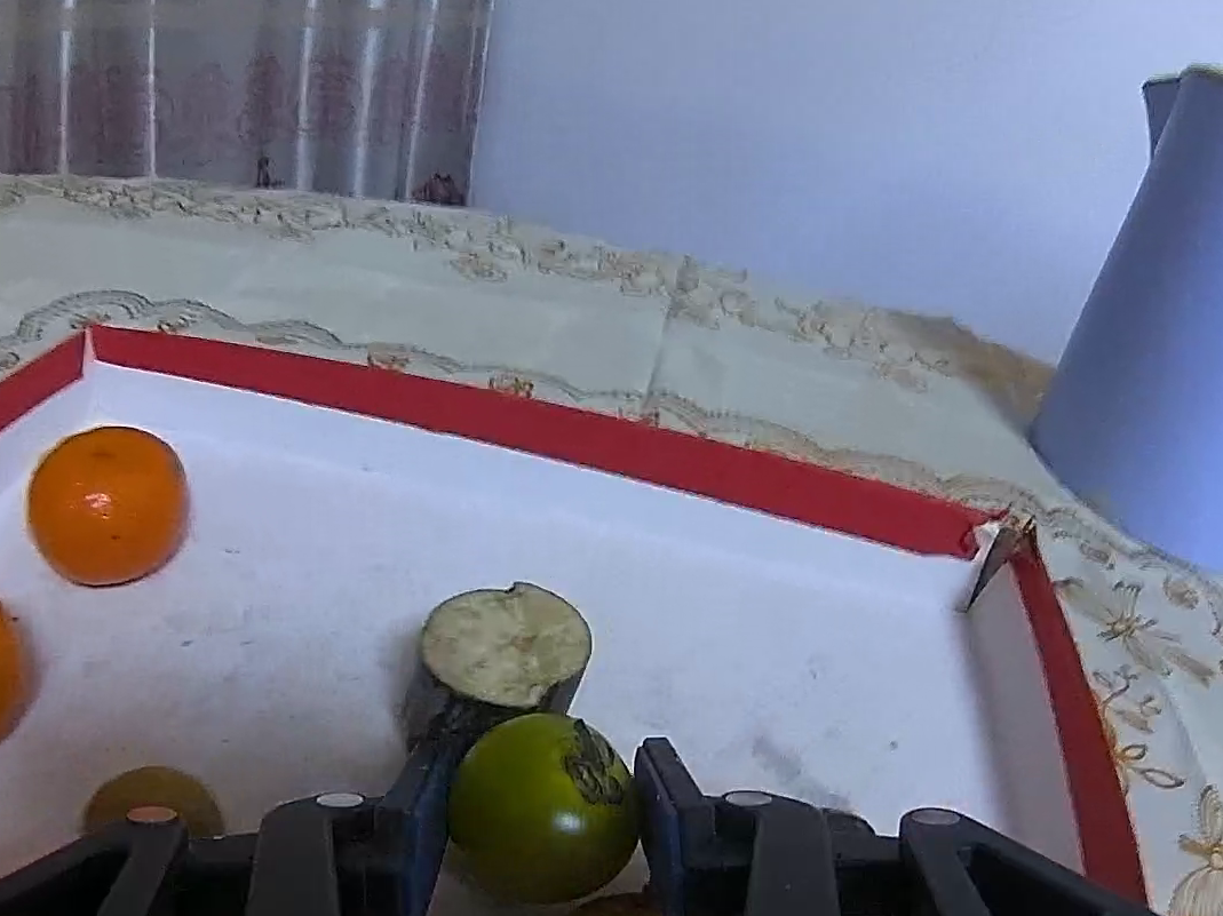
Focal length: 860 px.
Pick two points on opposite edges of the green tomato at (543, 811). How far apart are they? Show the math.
Physical span ≈ 3.0 cm
Edges: (543, 714), (543, 902)
Span in the image = 902 - 714 = 188 px
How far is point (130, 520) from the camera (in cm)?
19.6
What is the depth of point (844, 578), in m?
0.255
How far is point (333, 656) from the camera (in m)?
0.204
